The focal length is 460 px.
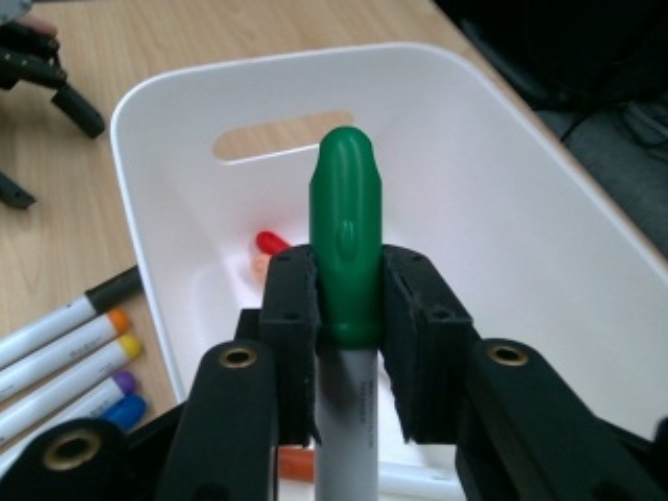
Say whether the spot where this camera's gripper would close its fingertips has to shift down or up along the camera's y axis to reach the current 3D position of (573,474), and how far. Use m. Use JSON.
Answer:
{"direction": "down", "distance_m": 0.018}

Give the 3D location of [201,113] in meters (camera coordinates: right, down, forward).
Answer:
(-0.062, -0.064, 0.210)

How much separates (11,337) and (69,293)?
0.044 metres

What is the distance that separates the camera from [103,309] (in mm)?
265

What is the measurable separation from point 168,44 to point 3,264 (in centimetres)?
25.7

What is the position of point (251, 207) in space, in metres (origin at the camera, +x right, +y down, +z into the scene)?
(-0.053, -0.027, 0.286)

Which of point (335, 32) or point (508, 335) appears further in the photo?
point (335, 32)

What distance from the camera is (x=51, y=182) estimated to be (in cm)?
31.9

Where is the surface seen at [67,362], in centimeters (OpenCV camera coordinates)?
(-15.0, 6.3, 24.6)

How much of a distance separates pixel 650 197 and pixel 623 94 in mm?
390

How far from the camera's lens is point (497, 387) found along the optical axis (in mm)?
64

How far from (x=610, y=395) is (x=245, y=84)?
0.725ft

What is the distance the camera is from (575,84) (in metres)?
1.501

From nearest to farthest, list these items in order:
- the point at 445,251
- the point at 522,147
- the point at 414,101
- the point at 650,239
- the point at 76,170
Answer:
the point at 522,147 → the point at 414,101 → the point at 445,251 → the point at 76,170 → the point at 650,239

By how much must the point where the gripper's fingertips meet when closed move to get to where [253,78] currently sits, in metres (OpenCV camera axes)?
(-0.040, -0.086, 0.096)

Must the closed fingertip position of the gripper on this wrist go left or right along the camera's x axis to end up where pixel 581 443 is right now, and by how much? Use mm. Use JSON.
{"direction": "right", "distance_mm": 26}

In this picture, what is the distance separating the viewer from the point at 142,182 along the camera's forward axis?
0.653 feet

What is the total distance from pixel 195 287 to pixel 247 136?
0.152 metres

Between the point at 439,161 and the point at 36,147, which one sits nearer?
the point at 439,161

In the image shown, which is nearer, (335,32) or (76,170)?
(76,170)

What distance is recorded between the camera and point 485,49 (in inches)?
63.24

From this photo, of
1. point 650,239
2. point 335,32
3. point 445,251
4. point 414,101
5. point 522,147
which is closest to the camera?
point 522,147

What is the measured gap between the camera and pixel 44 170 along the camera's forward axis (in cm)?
32.4

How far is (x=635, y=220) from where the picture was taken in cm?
141.1

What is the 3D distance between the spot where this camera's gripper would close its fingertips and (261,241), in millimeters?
197

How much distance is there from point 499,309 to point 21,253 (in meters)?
0.301

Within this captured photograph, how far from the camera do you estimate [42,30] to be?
306 mm
